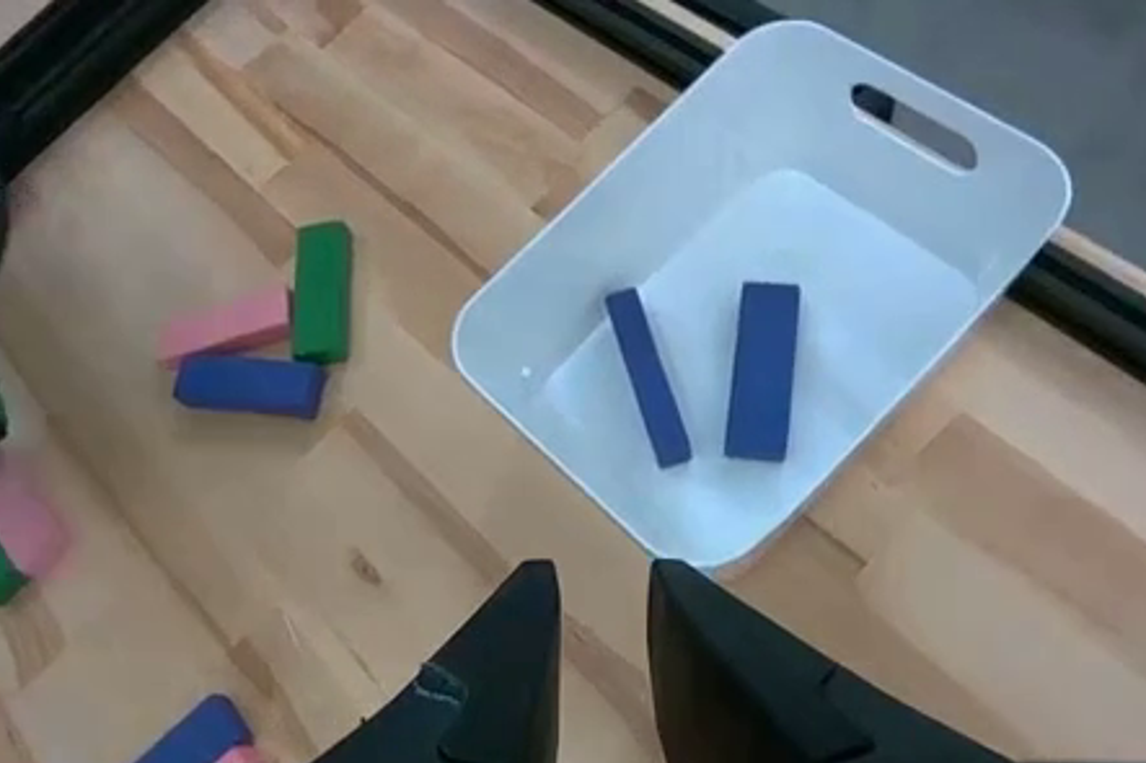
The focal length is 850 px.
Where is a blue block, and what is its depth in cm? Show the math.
Pixel: (655, 399)
Opposite edges: (621, 294), (677, 463)
Size in pixels = √((677 − 621)² + (463 − 294)²) = 178 px
Actual size ≈ 7.7 cm
Distance = focal length × actual size ÷ size in pixels = 850 × 7.7 ÷ 178 = 36.8 cm
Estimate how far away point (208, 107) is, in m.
0.501
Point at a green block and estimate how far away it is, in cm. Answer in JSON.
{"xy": [322, 241], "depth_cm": 42.9}
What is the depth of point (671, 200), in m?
0.361
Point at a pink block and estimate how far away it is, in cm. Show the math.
Pixel: (247, 324)
Opposite edges: (159, 352), (287, 309)
Size in pixels = √((287 − 159)² + (352 − 309)²) = 135 px
Actual size ≈ 7.1 cm
Distance = focal length × actual size ÷ size in pixels = 850 × 7.1 ÷ 135 = 44.7 cm
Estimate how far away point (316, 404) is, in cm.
40.8
